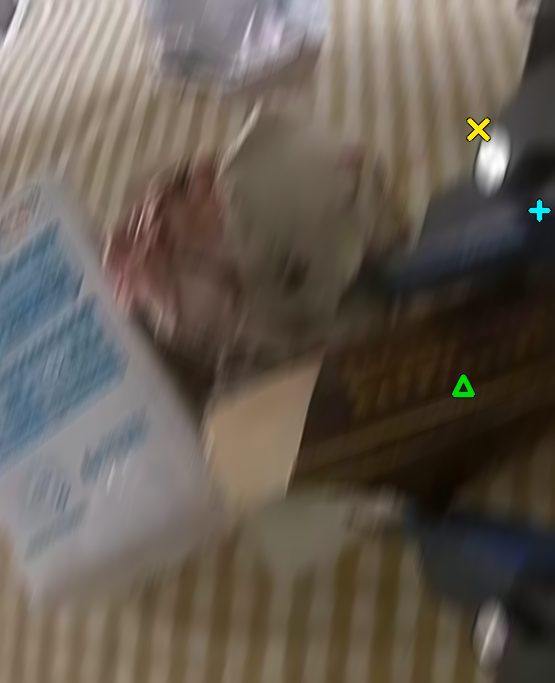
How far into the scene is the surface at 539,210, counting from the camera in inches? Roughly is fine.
3 inches
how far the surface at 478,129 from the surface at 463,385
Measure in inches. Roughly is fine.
4 inches
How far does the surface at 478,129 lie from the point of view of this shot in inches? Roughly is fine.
7 inches
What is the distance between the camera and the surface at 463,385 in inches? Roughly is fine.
4 inches
